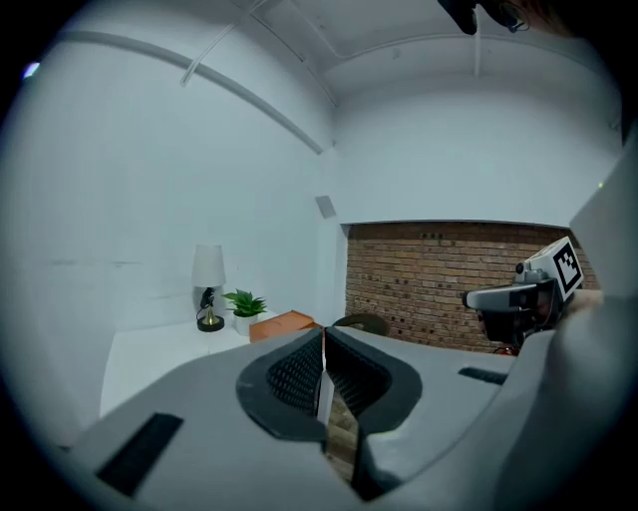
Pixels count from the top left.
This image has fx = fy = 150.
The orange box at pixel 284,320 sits 62 centimeters from the camera.
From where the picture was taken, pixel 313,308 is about 140 centimeters away.
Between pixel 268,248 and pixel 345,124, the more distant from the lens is pixel 345,124.
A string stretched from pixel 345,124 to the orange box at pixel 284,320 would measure 196 centimeters.
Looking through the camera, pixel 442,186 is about 92 centimeters away.
